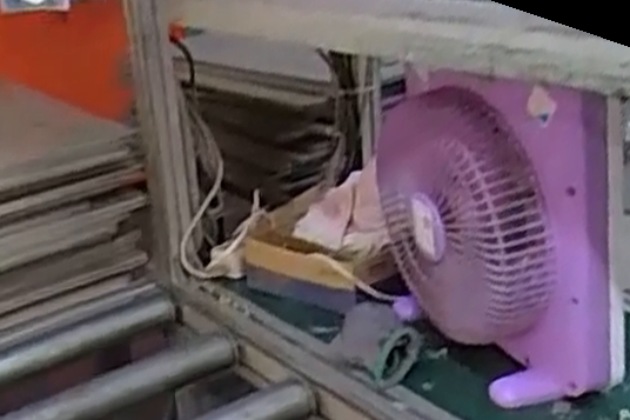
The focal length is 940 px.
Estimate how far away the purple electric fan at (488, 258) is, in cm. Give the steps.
Edge pixels: (505, 79), (505, 408)
True size ≈ 34.2 cm
Size in the image = 408 - 79 = 329 px
Depth = focal length · true size / size in the image = 940 · 34.2 / 329 = 97.7 cm
